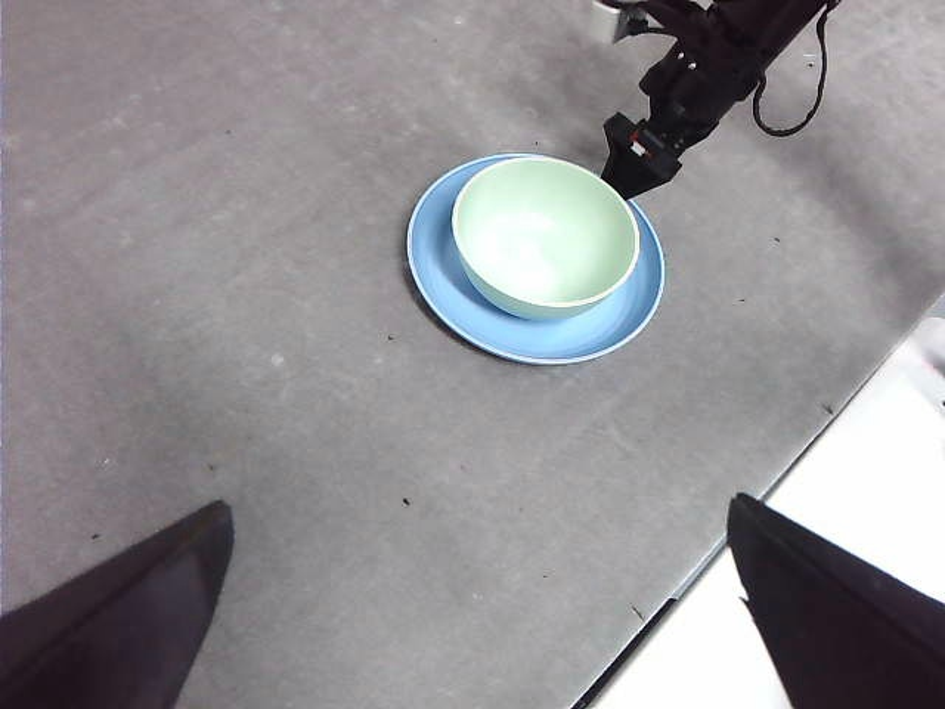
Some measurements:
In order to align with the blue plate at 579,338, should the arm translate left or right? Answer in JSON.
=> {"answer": "right"}
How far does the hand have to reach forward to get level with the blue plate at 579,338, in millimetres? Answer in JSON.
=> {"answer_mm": 371}
